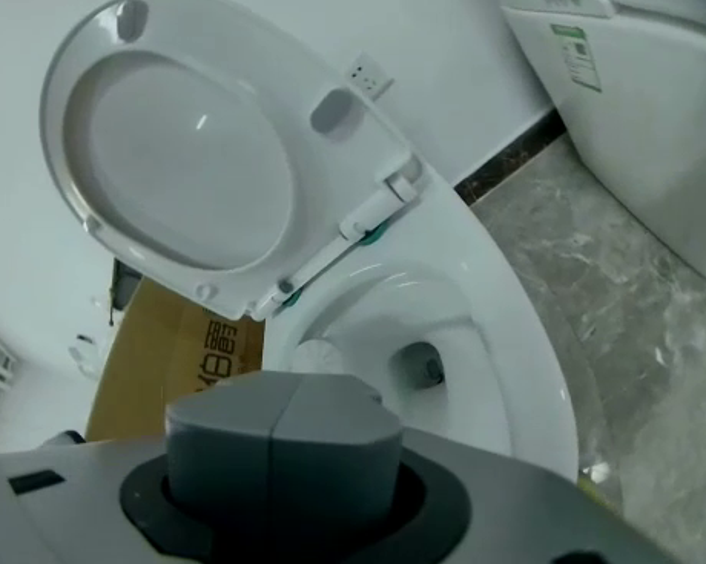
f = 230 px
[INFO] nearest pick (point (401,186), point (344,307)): Point (401,186).
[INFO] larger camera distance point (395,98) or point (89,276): Point (89,276).
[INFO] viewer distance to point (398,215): 10 inches.
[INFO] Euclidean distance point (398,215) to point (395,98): 13 inches.
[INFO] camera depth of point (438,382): 16 inches.
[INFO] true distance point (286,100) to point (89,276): 37 inches.
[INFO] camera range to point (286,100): 6 inches.
